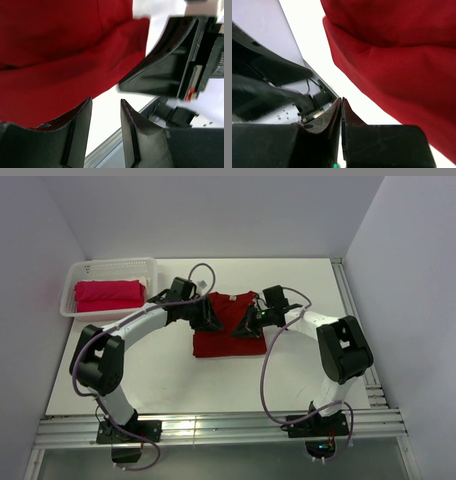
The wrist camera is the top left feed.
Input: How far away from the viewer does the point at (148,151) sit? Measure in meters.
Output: ~0.047 m
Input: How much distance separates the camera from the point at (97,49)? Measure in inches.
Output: ~8.7 in
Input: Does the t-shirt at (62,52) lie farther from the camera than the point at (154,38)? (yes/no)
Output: No
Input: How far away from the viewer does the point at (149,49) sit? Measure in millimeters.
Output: ~372 mm
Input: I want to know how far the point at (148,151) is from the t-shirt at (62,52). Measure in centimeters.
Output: ~18.4 cm
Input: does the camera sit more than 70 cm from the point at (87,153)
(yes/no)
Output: No
